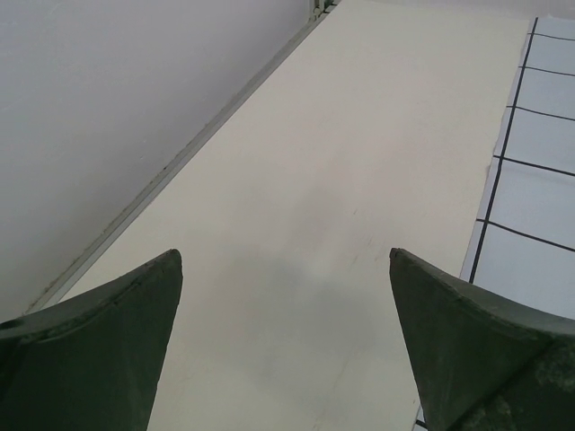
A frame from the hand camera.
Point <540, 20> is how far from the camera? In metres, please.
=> Approx. 0.465 metres
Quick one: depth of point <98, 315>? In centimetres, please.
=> Approx. 8.4 centimetres
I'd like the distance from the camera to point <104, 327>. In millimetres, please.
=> Approx. 87 millimetres
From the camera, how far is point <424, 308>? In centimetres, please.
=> Approx. 11.3 centimetres
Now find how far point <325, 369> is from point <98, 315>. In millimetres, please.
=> Approx. 178 millimetres
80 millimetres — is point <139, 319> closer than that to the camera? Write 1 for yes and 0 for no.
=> 0
